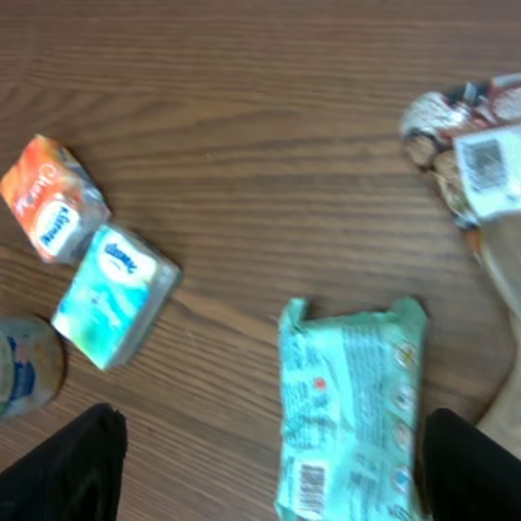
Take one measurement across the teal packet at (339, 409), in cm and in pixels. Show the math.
True span ≈ 6.7 cm
Edges: (285, 408), (418, 411)
Apparent span = √((418 - 285)² + (411 - 408)²) = 133 px
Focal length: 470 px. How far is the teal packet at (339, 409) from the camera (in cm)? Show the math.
Depth = focal length × true span / apparent span = 470 × 6.7 / 133 = 23.7 cm
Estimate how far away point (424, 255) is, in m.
0.242
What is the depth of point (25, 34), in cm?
36.6
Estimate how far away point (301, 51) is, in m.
0.276
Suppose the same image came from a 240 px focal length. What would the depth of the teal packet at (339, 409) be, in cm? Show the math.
Depth = focal length × true span / apparent span = 240 × 6.7 / 133 = 12.1 cm
